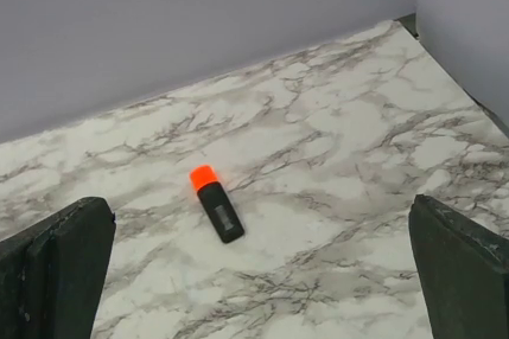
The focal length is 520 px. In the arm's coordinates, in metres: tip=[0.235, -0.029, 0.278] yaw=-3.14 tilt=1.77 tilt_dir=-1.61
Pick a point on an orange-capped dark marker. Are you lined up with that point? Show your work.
Orange-capped dark marker: at (212, 197)
Spot straight below the gripper: below the image
Error right in the image ~ -0.121 m
Error up in the image ~ 0.272 m
Image right, in the arm's axes = (cos(yaw), sin(yaw)) = (cos(-3.14), sin(-3.14)) = (-1.000, -0.002)
Image up, in the arm's axes = (-sin(yaw), cos(yaw)) = (0.002, -1.000)
Move = error right * image right + error up * image up = -0.121 * (-1.000, -0.002) + 0.272 * (0.002, -1.000) = (0.122, -0.272) m
Target = tip + move = (0.235, -0.029) + (0.122, -0.272) = (0.357, -0.301) m
Length of the move = sqrt(0.122**2 + (-0.272)**2) = 0.298 m
Lined up (within 0.02 m)? 0.298 >= 0.02, so no
